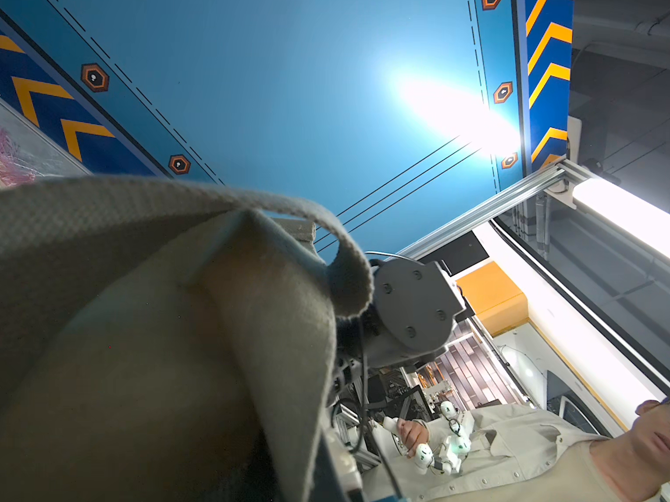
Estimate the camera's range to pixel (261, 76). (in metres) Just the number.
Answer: 0.542
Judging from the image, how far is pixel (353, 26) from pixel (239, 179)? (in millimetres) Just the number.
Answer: 368
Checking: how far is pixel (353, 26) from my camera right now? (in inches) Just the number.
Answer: 21.1
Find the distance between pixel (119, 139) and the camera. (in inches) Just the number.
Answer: 21.2
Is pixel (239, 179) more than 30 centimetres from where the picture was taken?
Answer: Yes.
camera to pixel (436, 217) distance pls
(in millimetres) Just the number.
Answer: 912
